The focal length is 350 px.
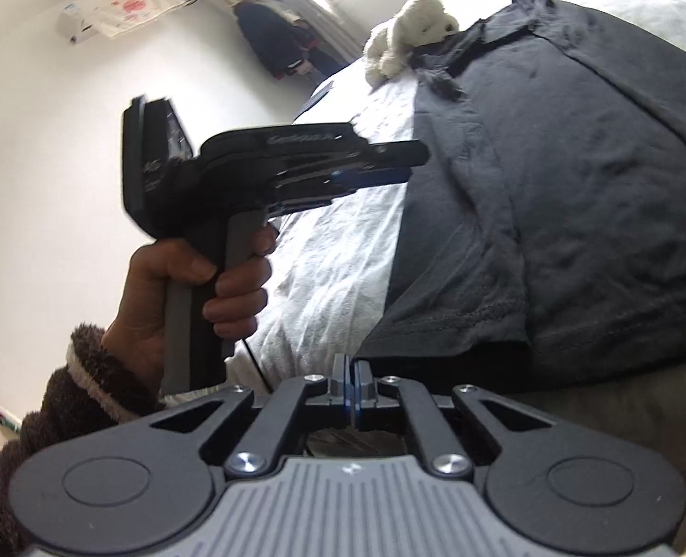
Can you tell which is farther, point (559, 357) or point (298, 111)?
point (298, 111)

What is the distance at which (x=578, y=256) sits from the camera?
0.421 ft

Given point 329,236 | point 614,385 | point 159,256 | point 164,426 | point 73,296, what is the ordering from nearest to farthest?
point 164,426
point 614,385
point 159,256
point 329,236
point 73,296

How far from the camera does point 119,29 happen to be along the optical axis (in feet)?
4.630

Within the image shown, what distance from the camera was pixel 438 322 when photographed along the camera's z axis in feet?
0.549

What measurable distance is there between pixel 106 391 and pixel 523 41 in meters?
0.526

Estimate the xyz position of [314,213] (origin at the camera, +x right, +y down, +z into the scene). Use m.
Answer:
(-0.036, -0.082, 0.432)

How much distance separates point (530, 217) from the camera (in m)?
0.164

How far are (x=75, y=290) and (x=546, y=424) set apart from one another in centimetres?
165.6

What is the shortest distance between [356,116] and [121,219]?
1.328 meters

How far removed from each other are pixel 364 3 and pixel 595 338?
288.2 cm

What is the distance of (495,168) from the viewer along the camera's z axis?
21.2 centimetres

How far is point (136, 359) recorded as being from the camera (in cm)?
19.2

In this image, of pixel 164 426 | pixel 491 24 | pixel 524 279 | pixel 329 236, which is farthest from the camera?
pixel 491 24

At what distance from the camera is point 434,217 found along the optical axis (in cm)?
22.9

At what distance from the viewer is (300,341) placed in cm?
26.8

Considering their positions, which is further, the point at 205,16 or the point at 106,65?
the point at 205,16

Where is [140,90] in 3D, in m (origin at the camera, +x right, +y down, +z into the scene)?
(-1.216, -1.126, 1.594)

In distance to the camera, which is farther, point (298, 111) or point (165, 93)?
point (298, 111)

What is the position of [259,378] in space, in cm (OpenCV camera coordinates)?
(-7.1, 8.5, 28.3)

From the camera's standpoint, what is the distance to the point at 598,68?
176mm

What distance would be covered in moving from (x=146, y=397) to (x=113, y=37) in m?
2.427

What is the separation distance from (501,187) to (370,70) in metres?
0.643
